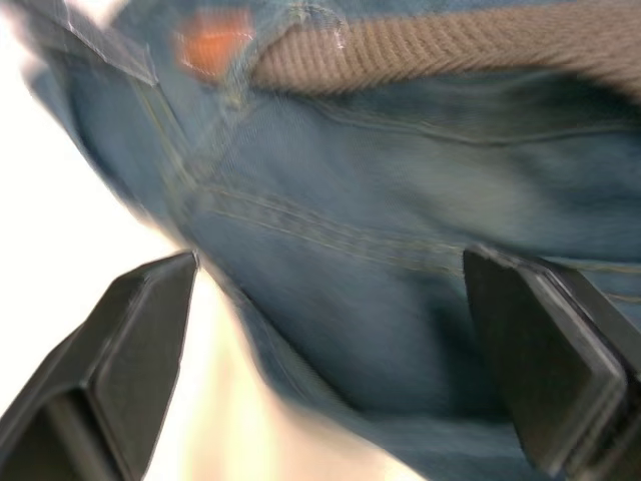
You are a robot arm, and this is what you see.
Based on this photo, what's the distance between the surface at (485, 179) and the surface at (228, 148)?
Around 11.1 cm.
Please verify whether the lens is less than 9 cm from the surface at (228, 148).
No.
need distance the surface at (60, 363) to the surface at (119, 456)
Around 1.8 cm.
camera to the surface at (503, 255) distance pls
Around 8.5 cm.
